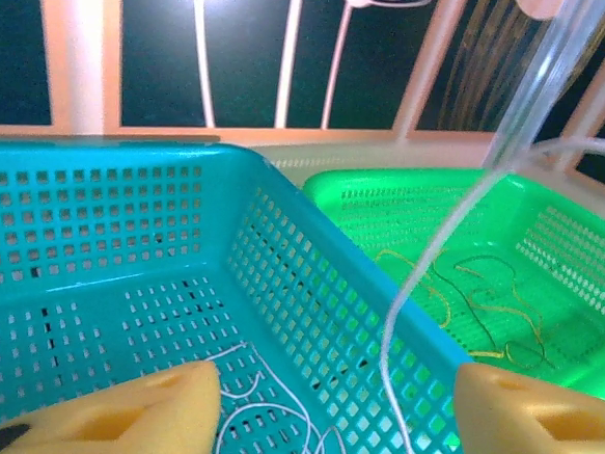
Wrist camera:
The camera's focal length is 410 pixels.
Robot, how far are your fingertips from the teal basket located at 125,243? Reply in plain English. 27.5 centimeters from the fingertips.
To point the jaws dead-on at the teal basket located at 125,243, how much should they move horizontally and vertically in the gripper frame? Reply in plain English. Move 16.1 centimeters to the left and 7.5 centimeters down.
